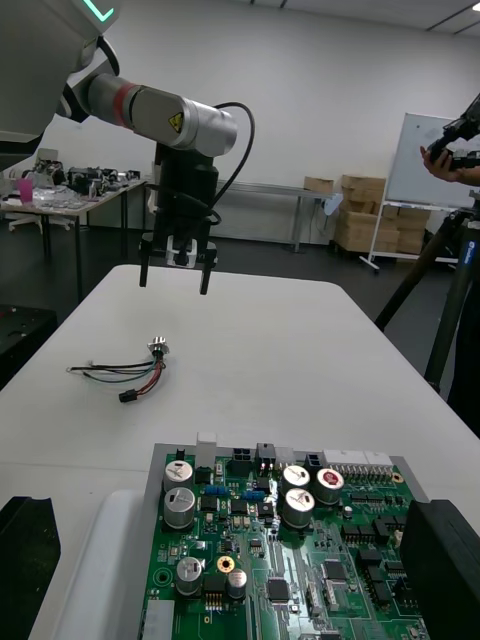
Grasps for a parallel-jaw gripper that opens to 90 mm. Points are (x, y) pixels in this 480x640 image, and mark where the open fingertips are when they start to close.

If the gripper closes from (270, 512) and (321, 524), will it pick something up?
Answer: Yes

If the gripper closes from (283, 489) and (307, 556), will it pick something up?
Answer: No

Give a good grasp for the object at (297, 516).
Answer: [[264, 504], [328, 527]]

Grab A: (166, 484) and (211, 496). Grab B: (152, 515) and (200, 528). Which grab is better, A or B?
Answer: B

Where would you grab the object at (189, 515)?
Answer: [[145, 514], [211, 515]]

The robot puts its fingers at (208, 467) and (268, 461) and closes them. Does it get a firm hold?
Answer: No

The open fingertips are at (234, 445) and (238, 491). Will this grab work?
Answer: Yes

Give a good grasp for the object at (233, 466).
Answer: [[237, 440], [243, 497]]

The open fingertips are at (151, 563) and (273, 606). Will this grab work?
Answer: Yes

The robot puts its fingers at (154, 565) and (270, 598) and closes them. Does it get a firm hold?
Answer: Yes

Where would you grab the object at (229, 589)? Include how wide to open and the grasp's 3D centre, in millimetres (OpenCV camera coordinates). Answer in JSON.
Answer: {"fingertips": [[154, 554], [271, 623]], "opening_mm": 68, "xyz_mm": [-13, 133, 195]}

